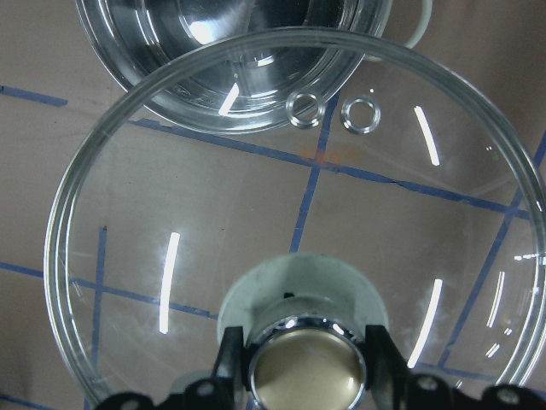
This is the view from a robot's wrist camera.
<question>I want the one farther from the camera, the point at 12,313 or the point at 108,44.</question>
<answer>the point at 12,313</answer>
<question>I want the one farther from the camera, the point at 124,272 or the point at 357,61.</question>
<answer>the point at 124,272</answer>
<question>is the point at 424,248 further away than 0.21 metres from cam
Yes or no?</question>
<answer>yes</answer>
<question>Would you say the point at 22,70 sits under 0.6 metres away from the camera? Yes or no?</question>
<answer>yes</answer>
<question>Would you say the point at 3,40 sits under 0.7 metres away from the camera? Yes or no?</question>
<answer>yes</answer>
<question>Now find how far the point at 22,70 is from the point at 124,272.</question>
<answer>0.271 metres</answer>
<question>If you measured straight from the point at 424,248 to the point at 108,44 with a ruler, what would you get?</question>
<answer>0.400 metres</answer>
